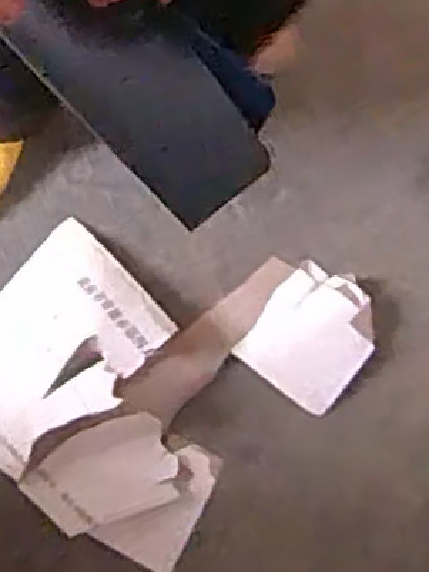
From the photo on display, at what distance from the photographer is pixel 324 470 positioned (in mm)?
1050

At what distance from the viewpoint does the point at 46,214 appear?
1.058m

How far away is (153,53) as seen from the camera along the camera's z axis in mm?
463

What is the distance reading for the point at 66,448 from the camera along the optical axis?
1011 millimetres

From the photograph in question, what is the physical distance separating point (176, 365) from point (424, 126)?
0.410 metres

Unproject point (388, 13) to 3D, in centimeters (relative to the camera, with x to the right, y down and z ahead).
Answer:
(21.4, -33.5, 111.9)

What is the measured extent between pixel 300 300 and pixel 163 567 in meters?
0.316

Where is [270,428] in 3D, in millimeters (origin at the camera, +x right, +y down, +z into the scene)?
(59, 151, 1038)

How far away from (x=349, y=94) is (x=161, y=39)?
0.683m

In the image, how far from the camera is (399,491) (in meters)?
1.057

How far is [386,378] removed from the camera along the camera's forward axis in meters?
1.068

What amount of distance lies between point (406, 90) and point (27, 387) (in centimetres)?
56.1

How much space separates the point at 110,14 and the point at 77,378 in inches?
21.71

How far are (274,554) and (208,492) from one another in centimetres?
9.3

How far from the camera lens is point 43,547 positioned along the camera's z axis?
103.6 cm

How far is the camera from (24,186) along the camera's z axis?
107.2 centimetres

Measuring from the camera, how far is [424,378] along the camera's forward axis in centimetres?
106.9

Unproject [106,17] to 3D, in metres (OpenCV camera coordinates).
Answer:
(-0.056, -0.137, 0.463)
